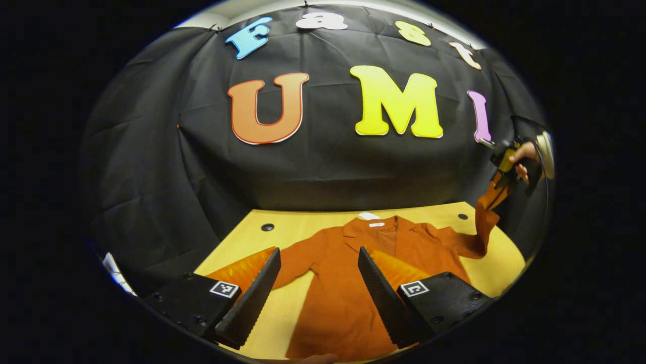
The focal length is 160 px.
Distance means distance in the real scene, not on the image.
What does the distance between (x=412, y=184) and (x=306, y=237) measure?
45.8cm

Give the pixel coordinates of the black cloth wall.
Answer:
[151, 151]

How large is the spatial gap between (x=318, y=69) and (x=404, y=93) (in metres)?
0.321

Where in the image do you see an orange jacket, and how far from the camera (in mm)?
(348, 283), 315 mm

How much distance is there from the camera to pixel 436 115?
1.430 ft

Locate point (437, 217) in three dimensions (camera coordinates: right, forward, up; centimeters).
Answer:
(47.8, 53.0, -14.9)

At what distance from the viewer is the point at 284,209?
2.250 feet

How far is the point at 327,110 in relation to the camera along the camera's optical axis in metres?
0.485

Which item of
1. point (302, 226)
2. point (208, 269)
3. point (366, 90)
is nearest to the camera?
point (208, 269)

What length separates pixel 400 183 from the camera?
56.3 centimetres

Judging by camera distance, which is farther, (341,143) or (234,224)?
(234,224)

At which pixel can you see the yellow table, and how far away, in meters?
(242, 235), 0.537 meters

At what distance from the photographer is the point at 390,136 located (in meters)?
0.491

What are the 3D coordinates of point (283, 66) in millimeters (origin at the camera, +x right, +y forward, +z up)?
(-145, 440, 515)

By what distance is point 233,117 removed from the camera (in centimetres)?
49.7

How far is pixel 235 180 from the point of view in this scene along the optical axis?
60.6cm

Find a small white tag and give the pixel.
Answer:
(368,216)

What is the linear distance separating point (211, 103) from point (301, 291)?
79.6 centimetres

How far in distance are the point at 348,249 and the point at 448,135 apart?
61.1cm

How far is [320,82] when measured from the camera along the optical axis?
45.5cm
